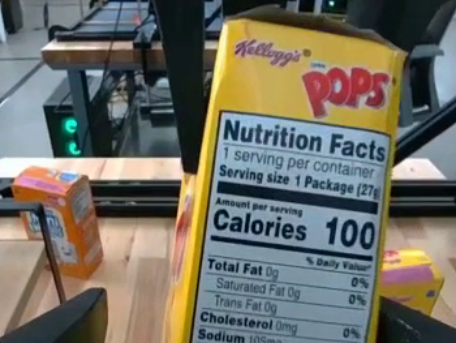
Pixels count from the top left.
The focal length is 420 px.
1. What depth direction, closer to the camera or farther from it, takes the orange box near [51, 187] to the yellow cereal box near [283, 214]? Answer in JSON.
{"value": "closer"}
2. down or up in the image to bring the gripper closer to the yellow cereal box near [283, 214]? Answer in JSON.
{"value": "up"}
3. which way does the orange box near [51, 187] need to move to get to the yellow cereal box near [283, 214]? left or right? Answer in JSON.
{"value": "right"}
